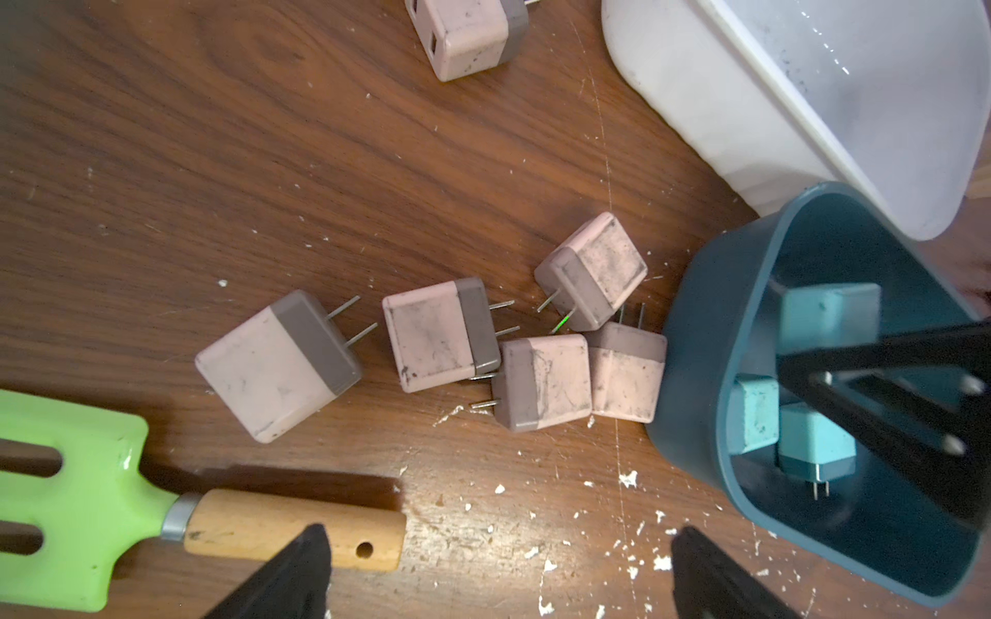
To aim the TCP right at the dark teal plastic tub seen at 879,530, is that up or down in the image? Answer in JSON.
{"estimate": "down"}
Ignoring left-right and up-down, how far ahead of the fingers along the gripper's axis is the dark teal plastic tub seen at 879,530? [inches] Answer in JSON.
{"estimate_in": 3.8}
Relative to the hand, does the white tub seen at 779,112 fall on the left or right? Answer in JSON.
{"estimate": "right"}
